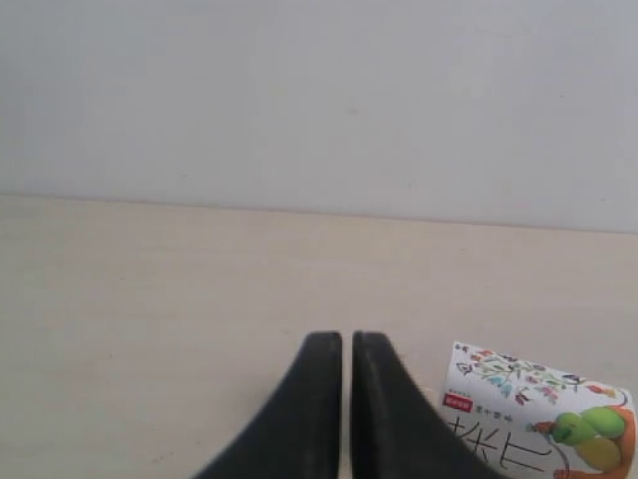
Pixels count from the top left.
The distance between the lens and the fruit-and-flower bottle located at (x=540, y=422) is 36 cm.
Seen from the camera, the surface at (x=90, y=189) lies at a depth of 67 cm.
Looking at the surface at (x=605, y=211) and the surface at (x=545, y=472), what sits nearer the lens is the surface at (x=545, y=472).
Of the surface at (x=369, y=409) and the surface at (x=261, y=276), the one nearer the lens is the surface at (x=369, y=409).
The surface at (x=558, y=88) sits 65 cm from the camera.
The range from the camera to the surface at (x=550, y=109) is 66 cm.
